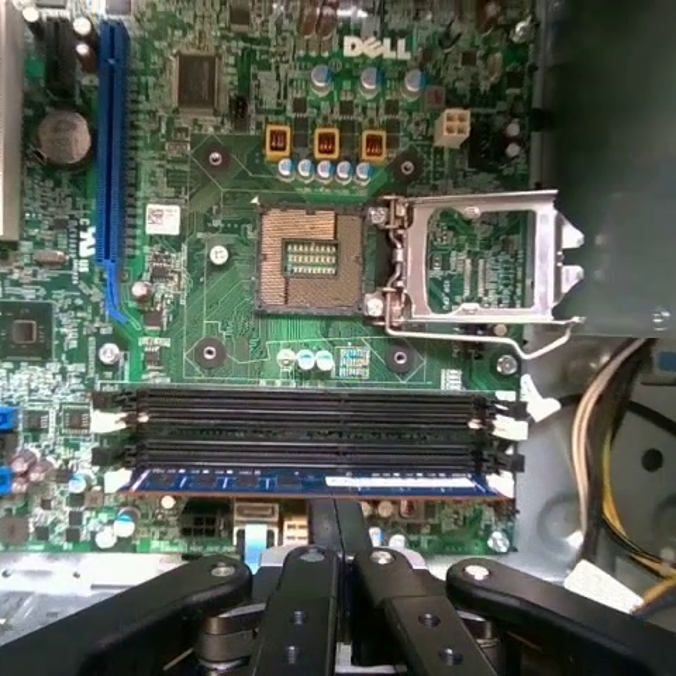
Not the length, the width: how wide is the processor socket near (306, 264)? 4.0 centimeters or so.
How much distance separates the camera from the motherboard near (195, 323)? That's 21.6 centimeters.
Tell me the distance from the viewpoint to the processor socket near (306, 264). The processor socket near (306, 264) sits about 21.7 centimeters away.
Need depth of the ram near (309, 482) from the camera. 20.4 centimeters or so.
